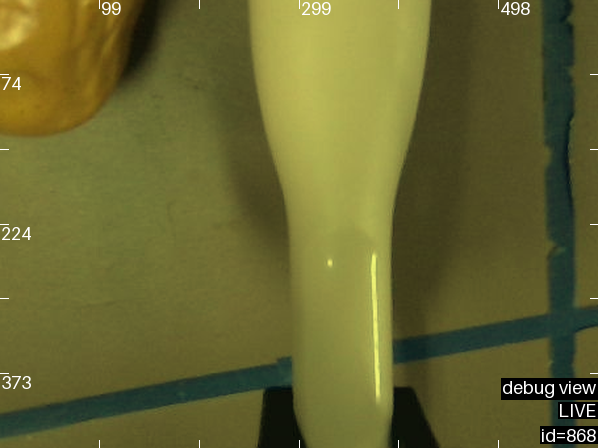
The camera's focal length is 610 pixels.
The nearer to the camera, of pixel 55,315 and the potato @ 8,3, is the potato @ 8,3.
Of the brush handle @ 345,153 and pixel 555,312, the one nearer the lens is the brush handle @ 345,153.
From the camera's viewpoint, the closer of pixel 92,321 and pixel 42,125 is pixel 42,125.
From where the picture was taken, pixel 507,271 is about 0.208 m away.
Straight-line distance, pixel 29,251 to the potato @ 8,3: 0.085 m.
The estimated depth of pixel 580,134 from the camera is 0.193 m.
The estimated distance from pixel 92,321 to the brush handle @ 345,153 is 0.115 m.
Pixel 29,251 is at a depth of 0.192 m.
